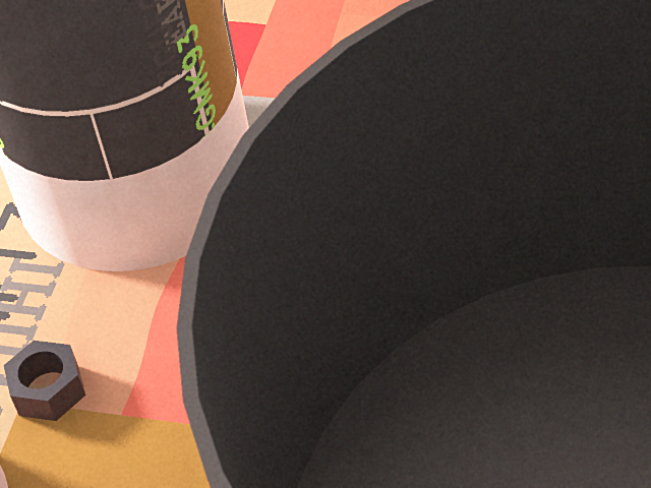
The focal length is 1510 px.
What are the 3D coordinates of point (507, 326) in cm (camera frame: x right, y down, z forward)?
(5.0, 2.3, 42.0)

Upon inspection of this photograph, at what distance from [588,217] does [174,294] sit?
0.12 meters

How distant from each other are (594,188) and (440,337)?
59 mm

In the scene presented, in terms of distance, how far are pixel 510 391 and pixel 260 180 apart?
114mm

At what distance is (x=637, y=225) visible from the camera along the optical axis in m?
0.42

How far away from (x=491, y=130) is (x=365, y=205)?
1.52 inches

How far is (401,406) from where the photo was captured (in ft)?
1.33

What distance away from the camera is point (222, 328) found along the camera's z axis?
31.8 centimetres

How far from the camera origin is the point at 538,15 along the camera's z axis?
35.9cm

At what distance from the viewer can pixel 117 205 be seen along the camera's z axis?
16.96 inches

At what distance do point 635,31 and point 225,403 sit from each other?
13.7 cm

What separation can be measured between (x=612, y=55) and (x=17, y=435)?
190 millimetres

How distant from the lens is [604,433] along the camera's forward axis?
39.4cm

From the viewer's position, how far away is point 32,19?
37.8cm

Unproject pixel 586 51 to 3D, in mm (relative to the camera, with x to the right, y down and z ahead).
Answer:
(64, -47, 370)

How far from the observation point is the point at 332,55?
335mm

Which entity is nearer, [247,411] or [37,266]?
[247,411]

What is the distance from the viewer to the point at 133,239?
442mm

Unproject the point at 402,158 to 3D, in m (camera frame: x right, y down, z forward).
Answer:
(0.019, -0.021, 0.371)
